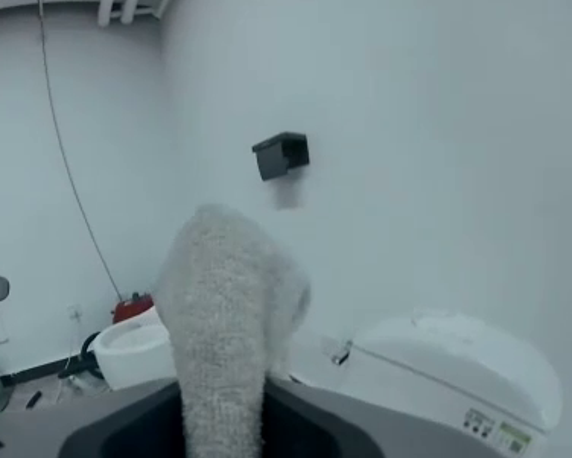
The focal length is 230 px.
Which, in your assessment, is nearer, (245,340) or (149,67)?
(245,340)

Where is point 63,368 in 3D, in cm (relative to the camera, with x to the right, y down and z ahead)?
(-142.3, 90.2, 86.8)

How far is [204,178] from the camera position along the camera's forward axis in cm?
129.2

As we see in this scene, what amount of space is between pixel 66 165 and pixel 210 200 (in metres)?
0.998

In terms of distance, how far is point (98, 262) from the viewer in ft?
3.810

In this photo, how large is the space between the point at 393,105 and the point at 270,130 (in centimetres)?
46.4

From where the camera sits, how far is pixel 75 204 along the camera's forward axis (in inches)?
42.36

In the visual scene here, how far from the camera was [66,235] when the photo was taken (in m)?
1.028

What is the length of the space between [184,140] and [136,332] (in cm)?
123.5

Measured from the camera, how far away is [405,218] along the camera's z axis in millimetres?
617

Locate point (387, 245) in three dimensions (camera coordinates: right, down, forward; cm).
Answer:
(28.8, 4.2, 66.0)

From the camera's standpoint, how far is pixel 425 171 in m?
0.565

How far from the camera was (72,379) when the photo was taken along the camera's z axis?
2.715 feet

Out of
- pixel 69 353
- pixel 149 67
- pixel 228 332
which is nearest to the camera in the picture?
pixel 228 332

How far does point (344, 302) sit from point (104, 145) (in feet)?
5.479

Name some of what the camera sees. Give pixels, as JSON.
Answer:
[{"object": "cloth", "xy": [228, 303]}]

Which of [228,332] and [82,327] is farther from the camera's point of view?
[82,327]

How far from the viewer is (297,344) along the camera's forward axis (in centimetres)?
94.3
